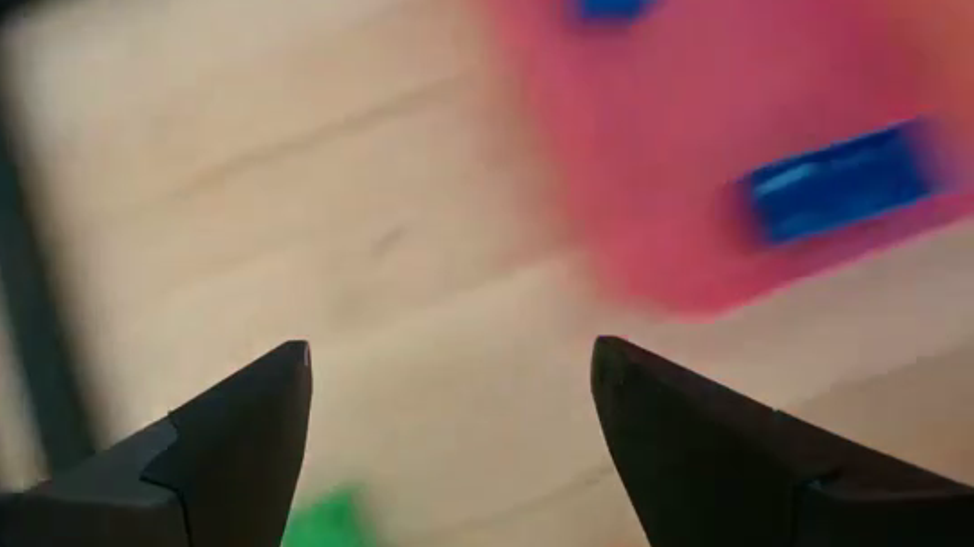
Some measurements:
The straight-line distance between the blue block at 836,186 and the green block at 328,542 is 24.1 centimeters.
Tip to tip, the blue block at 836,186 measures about 6.8 centimeters.
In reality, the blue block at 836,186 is 3.2 centimeters wide.
